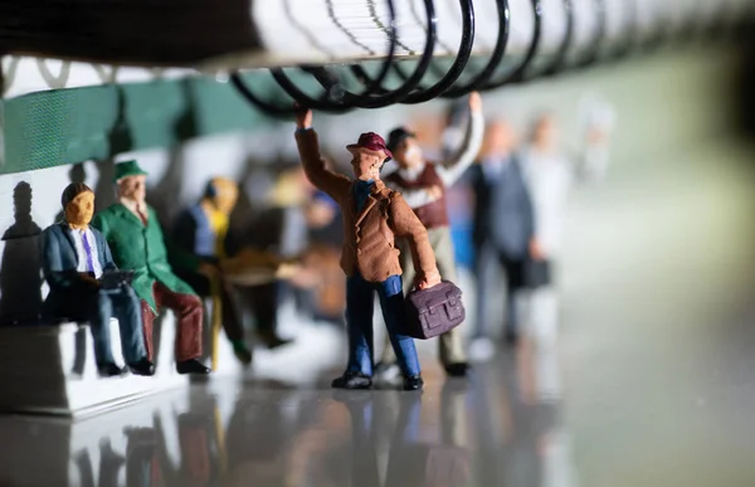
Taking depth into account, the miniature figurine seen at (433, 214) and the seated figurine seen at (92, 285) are 1.1 inches apart.
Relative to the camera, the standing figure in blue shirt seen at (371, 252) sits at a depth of 4.4 inches.
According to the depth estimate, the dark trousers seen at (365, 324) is 4.6 inches from the camera.
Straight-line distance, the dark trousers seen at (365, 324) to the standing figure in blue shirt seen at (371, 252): 0.3 inches.
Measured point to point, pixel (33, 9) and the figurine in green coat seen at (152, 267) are 0.9 inches apart.
